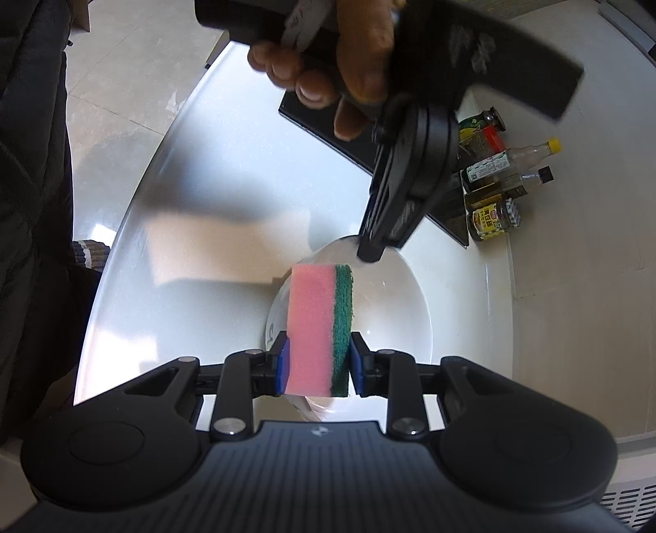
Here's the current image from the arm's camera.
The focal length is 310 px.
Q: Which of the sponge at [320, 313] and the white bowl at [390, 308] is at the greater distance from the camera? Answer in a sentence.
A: Between the sponge at [320, 313] and the white bowl at [390, 308], the one lying at greater depth is the white bowl.
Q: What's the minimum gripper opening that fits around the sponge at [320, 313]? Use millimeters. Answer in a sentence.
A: The real-world width of the sponge at [320, 313] is close to 27 mm.
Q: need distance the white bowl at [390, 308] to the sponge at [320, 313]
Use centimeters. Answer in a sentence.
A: The distance from the white bowl at [390, 308] to the sponge at [320, 313] is 18.0 cm.
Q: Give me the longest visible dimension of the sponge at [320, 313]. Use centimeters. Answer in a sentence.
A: The object referred to as the sponge at [320, 313] is roughly 5.8 cm long.
